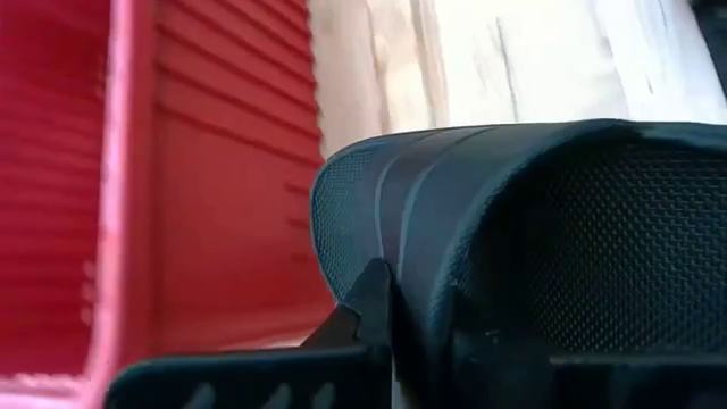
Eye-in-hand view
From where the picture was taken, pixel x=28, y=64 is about 52.9 cm away.
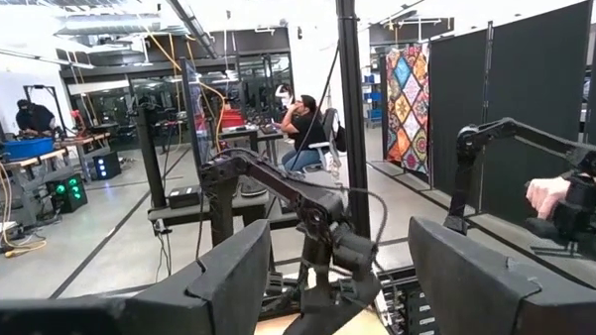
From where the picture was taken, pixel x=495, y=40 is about 279.4 cm away.
